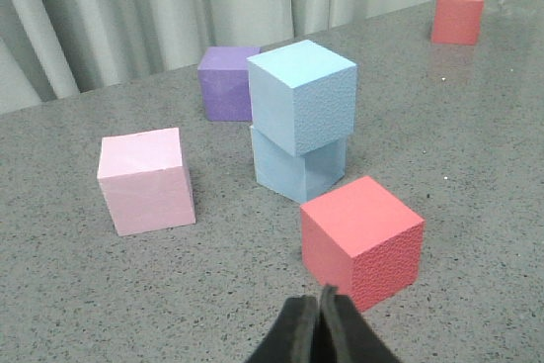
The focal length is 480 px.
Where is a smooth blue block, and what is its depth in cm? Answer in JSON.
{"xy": [303, 84], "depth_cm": 33.7}
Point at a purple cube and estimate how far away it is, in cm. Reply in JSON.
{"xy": [222, 69], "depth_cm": 49.9}
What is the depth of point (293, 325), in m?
0.097
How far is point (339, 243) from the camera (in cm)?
30.1
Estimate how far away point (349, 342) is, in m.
0.089
